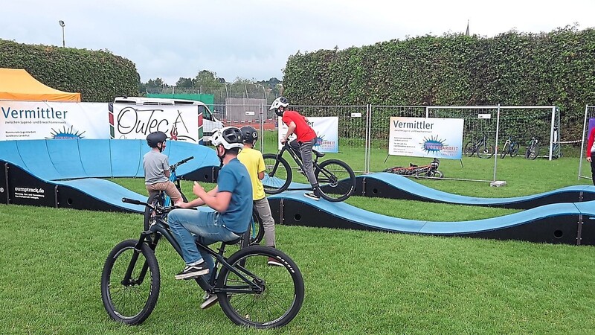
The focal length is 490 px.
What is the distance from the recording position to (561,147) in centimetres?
1877

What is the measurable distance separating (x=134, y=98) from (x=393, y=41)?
11.6 m

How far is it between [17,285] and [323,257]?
3.25m

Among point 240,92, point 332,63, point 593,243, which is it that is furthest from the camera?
point 240,92

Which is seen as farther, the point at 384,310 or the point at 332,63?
the point at 332,63

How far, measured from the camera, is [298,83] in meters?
24.6

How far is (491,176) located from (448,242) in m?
7.72

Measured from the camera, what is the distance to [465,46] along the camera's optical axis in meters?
20.1

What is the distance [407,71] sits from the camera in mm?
21594

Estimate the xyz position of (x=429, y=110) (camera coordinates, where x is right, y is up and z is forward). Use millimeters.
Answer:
(5562, 2397, 20500)

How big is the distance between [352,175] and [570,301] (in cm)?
461

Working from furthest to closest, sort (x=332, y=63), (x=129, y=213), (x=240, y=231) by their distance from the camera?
(x=332, y=63)
(x=129, y=213)
(x=240, y=231)

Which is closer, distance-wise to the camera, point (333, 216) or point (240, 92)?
point (333, 216)

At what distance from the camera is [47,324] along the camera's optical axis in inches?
155

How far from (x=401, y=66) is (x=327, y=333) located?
63.2 ft

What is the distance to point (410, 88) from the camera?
21.7 m

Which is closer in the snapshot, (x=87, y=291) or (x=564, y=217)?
(x=87, y=291)

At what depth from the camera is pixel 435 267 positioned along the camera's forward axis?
547 cm

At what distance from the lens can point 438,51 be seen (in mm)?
20734

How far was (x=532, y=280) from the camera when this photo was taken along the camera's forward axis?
5074 mm

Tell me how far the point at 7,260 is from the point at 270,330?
3493mm

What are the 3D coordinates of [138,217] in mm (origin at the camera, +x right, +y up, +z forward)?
(-2506, -792, 7680)

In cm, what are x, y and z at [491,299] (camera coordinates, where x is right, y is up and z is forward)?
(182, -124, 456)
